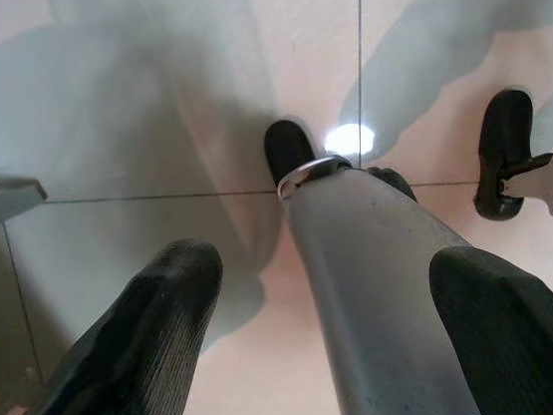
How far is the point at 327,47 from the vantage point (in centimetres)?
56.6

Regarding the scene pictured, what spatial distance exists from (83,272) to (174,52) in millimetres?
381

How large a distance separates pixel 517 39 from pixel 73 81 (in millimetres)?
626

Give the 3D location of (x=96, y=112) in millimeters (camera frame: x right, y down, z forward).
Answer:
(-262, -138, 604)

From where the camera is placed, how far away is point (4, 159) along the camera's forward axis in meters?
0.625

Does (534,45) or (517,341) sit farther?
(534,45)

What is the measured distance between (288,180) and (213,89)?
33.2 cm

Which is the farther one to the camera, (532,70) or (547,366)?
(532,70)

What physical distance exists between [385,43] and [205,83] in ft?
0.844

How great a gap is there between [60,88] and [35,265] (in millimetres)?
290

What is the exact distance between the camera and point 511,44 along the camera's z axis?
0.556 metres

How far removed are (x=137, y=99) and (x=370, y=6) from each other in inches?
13.81

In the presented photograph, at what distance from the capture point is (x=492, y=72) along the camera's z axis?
56.8 cm

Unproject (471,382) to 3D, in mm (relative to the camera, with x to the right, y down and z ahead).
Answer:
(42, 37, 83)

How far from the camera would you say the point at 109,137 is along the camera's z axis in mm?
614

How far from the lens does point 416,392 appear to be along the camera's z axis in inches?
3.86

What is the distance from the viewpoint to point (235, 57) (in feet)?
1.884

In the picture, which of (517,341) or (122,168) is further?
(122,168)

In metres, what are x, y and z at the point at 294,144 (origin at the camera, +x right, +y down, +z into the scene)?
(0.027, -0.091, 0.595)

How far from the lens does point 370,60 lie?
1.872 ft

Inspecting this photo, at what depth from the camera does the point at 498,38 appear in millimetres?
553
